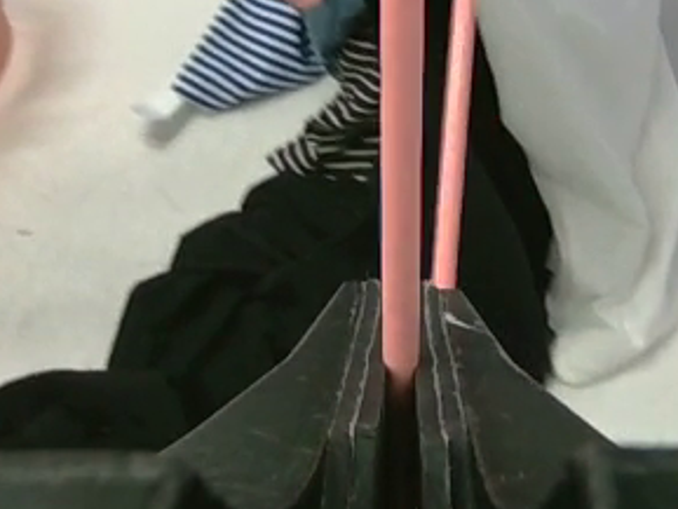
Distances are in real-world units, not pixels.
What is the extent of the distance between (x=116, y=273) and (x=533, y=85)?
15.30 inches

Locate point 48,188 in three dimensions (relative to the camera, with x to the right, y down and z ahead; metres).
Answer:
(-0.236, -0.055, 0.769)

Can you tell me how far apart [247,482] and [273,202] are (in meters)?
0.60

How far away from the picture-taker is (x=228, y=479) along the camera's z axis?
0.113 feet

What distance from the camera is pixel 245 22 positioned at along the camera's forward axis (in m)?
0.74

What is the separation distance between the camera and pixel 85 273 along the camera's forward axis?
71.6 centimetres

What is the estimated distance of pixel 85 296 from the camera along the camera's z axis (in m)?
0.70

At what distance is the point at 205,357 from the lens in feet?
2.09

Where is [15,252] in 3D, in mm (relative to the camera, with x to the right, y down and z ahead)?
(-253, -3, 747)

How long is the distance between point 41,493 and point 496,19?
1.287 feet

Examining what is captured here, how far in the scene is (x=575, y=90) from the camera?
0.45 meters

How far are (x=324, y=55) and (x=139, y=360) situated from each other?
0.25m

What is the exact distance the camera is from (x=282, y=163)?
699 millimetres

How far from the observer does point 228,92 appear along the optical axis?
29.05 inches

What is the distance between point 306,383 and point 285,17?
66.0 centimetres

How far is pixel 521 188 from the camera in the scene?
52.8 cm

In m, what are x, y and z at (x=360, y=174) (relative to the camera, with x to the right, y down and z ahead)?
(0.016, -0.057, 0.648)

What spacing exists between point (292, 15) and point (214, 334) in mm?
259
